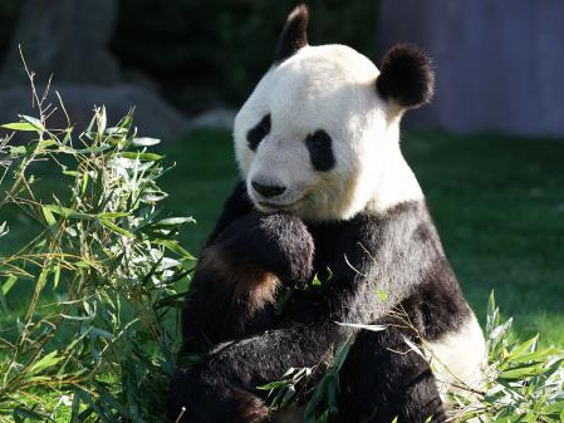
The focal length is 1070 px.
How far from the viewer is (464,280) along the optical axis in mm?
7665

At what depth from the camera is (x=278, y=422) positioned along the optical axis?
3830 millimetres

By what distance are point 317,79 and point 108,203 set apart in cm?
93

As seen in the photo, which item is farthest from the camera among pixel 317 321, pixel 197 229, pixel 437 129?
pixel 437 129

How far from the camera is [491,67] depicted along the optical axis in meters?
12.3

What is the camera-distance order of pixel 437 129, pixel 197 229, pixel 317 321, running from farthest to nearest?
pixel 437 129
pixel 197 229
pixel 317 321

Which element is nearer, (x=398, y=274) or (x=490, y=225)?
(x=398, y=274)

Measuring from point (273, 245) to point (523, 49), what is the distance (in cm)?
925

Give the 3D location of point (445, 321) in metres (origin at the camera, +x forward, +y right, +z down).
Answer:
(4.01, 0.61, 0.42)

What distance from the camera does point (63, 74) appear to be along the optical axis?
12586 millimetres

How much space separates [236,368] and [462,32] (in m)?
9.38

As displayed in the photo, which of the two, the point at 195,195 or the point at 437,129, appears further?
the point at 437,129

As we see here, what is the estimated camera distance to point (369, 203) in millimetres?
3872

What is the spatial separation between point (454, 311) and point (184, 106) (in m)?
11.0

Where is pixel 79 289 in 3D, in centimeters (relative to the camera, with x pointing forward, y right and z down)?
(391, -74, 28)

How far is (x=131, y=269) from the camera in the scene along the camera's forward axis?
4.09 metres

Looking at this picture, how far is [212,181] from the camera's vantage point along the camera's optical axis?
10295mm

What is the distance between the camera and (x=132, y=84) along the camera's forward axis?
13744 millimetres

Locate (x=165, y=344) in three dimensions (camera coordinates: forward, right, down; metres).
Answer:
(4.03, -0.44, 0.50)

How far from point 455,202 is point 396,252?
6.10 metres

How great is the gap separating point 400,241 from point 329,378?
57cm

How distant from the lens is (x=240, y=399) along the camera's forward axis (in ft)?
11.8

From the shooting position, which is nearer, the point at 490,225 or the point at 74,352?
the point at 74,352
